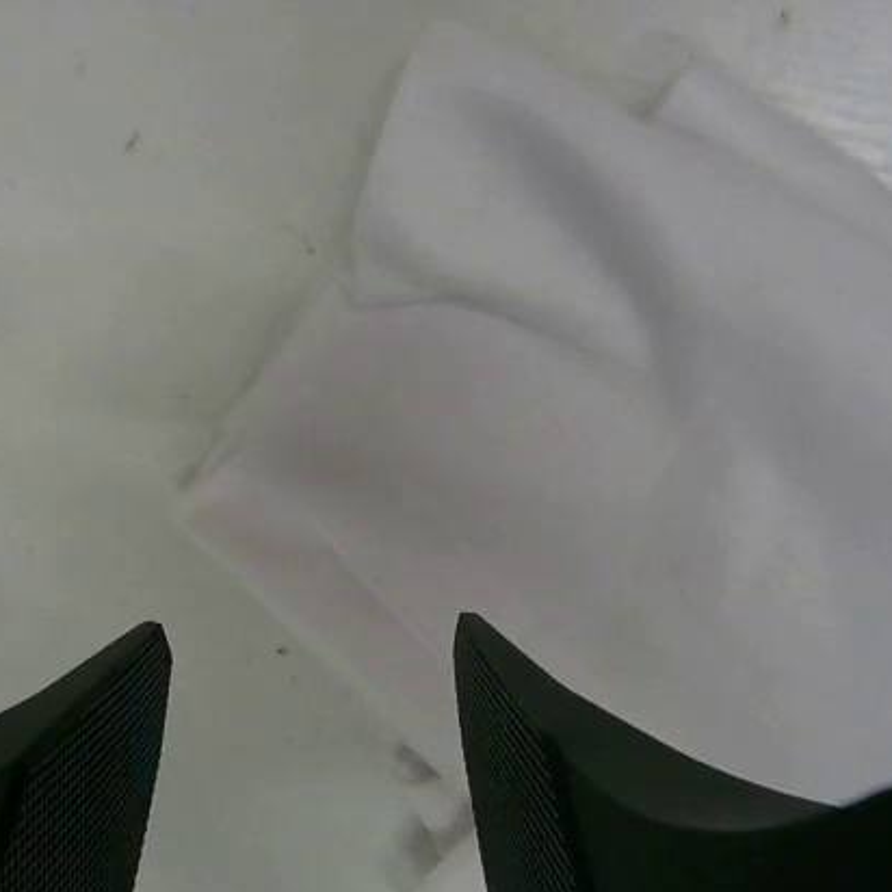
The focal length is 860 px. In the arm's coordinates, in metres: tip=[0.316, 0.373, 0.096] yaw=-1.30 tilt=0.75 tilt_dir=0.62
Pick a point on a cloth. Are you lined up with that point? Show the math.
Cloth: pixel (648, 395)
Where the gripper would land if it went straight down: (405, 554)
Offset right in the picture ~ 0.057 m
Offset up in the picture ~ 0.039 m
Picture right, in the arm's axes = (cos(yaw), sin(yaw)) = (cos(-1.30), sin(-1.30)) = (0.267, -0.964)
Picture up, in the arm's axes = (-sin(yaw), cos(yaw)) = (0.964, 0.267)
Move = offset right * picture right + offset up * picture up = 0.057 * (0.267, -0.964) + 0.039 * (0.964, 0.267) = (0.053, -0.045) m
New position = tip + move = (0.316, 0.373) + (0.053, -0.045) = (0.369, 0.328) m
Distance to move = sqrt(0.053**2 + (-0.045)**2) = 0.070 m
Lined up (within 0.02 m)? 0.070 >= 0.02, so no
